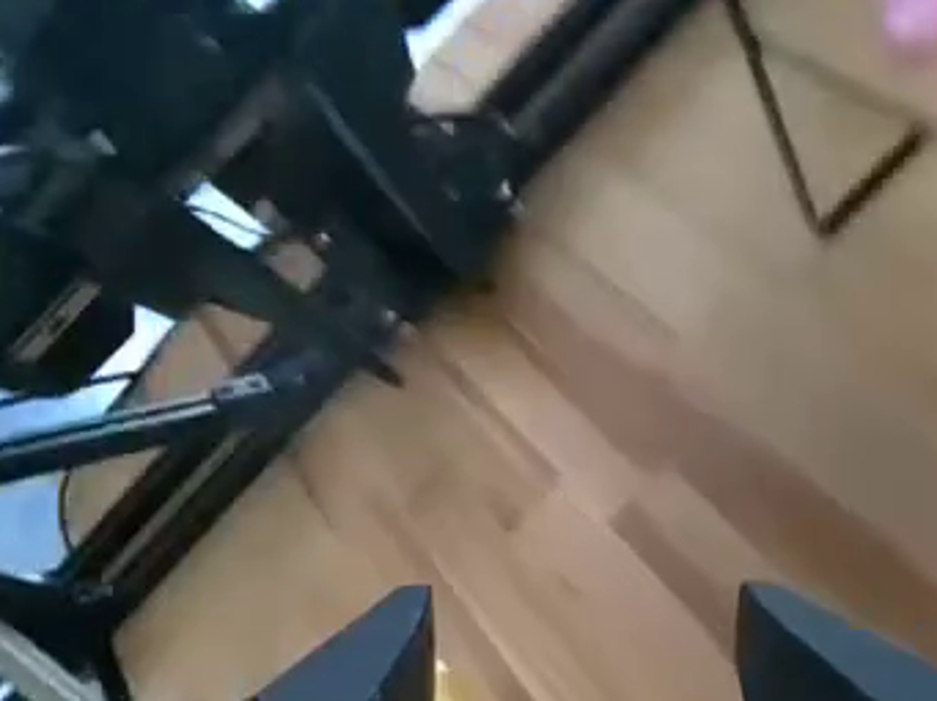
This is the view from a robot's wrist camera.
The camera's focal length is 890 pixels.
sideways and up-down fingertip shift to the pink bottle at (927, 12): right 12.4 cm, up 9.3 cm
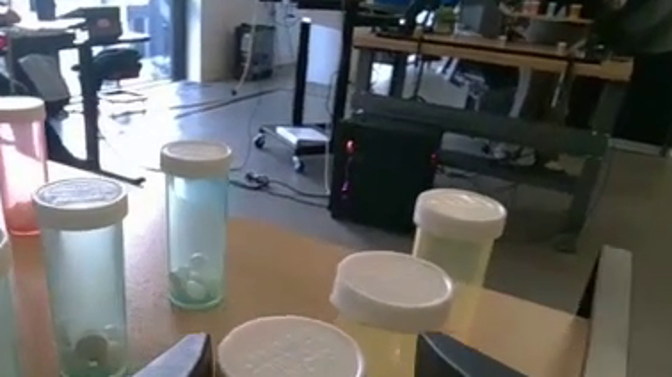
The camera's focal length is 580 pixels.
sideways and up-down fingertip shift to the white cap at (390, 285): right 1.7 cm, up 0.4 cm
